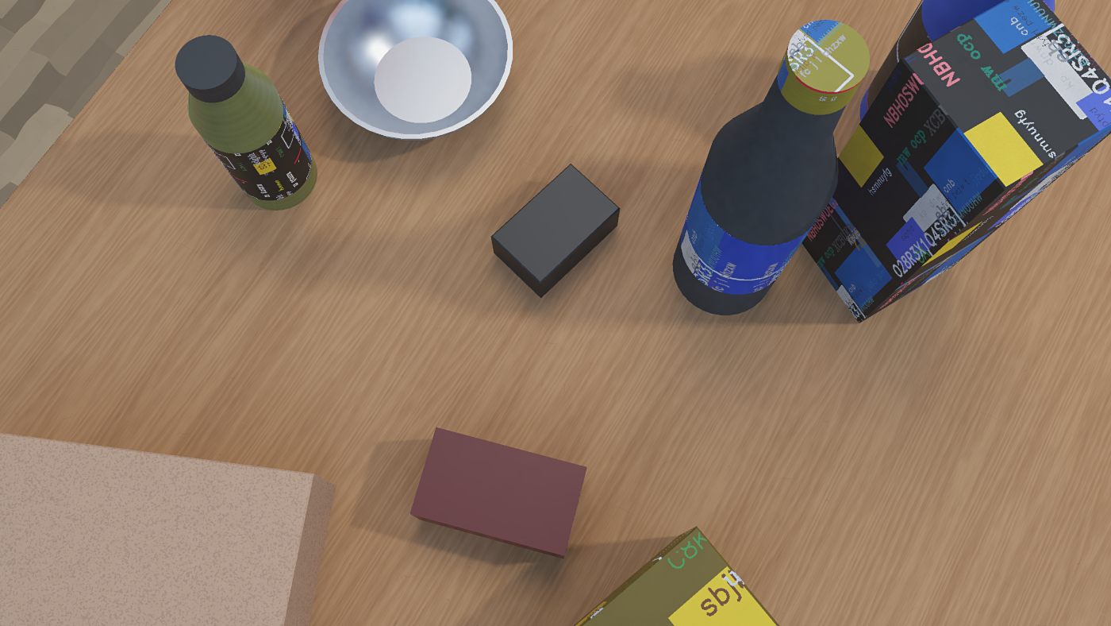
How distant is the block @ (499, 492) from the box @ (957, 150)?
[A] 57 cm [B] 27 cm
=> B
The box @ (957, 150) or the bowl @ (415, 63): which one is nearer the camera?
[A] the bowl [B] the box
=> B
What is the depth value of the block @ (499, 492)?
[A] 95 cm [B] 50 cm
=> B
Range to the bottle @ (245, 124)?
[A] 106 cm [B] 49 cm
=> B
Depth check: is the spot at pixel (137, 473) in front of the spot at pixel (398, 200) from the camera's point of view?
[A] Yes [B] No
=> A
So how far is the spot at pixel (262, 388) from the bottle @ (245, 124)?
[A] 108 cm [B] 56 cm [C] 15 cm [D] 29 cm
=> C
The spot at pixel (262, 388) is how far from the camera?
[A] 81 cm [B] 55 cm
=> B
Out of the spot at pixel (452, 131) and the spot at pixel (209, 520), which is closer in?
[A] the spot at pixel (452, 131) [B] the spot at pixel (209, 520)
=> B
